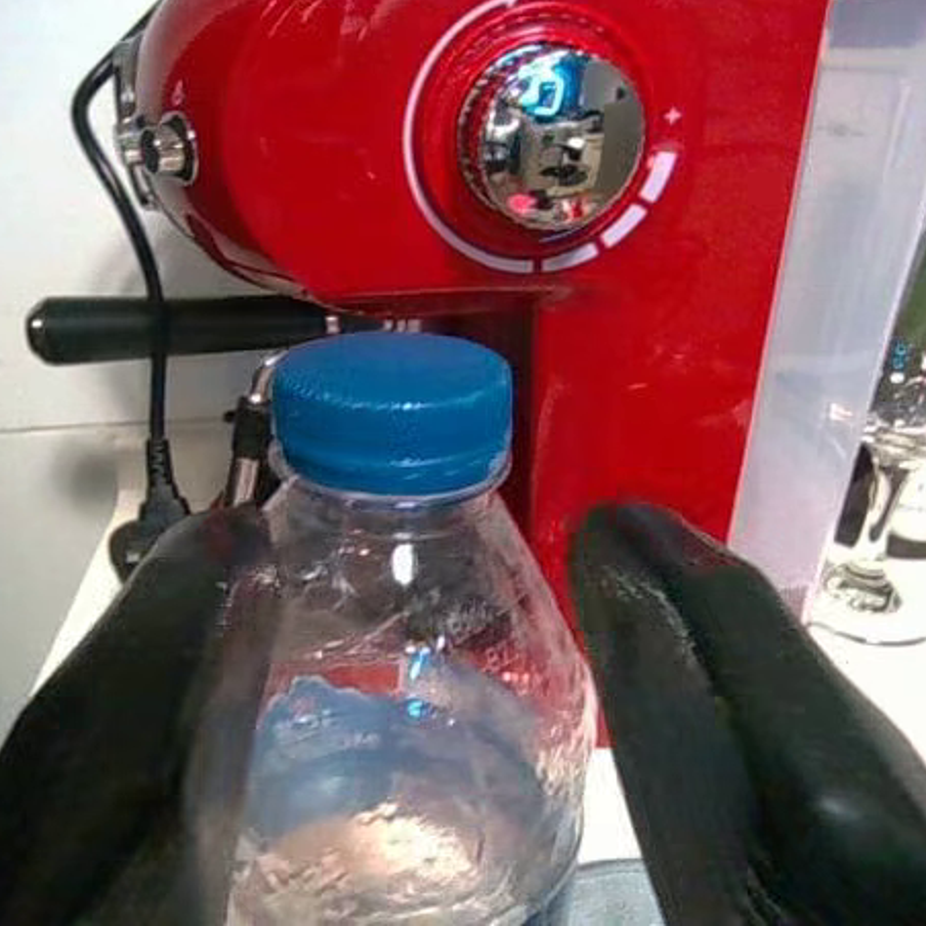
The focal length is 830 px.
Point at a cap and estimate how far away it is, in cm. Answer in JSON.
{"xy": [394, 408], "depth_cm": 9.4}
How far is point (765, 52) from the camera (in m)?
0.213
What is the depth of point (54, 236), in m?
0.445
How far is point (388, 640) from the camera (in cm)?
11.1
